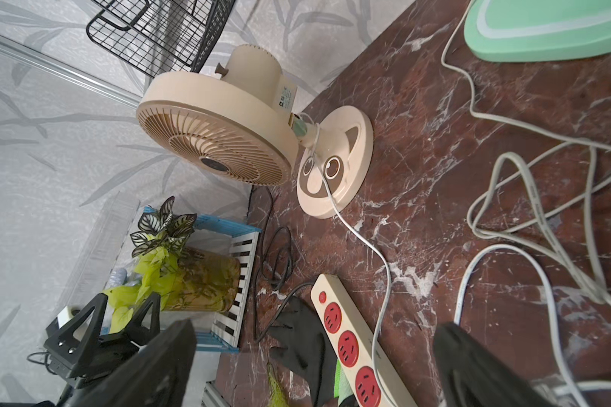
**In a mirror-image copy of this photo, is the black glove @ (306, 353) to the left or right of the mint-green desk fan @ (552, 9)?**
right

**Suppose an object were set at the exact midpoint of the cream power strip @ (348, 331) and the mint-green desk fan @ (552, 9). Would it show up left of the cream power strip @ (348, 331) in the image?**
no

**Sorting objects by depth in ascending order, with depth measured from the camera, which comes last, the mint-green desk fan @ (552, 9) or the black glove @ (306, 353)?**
the black glove

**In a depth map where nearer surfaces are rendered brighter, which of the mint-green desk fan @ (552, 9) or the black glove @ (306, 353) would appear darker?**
the black glove

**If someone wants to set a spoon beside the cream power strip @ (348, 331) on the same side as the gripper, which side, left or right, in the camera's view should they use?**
left

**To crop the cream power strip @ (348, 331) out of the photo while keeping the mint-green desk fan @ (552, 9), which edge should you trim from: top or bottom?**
bottom

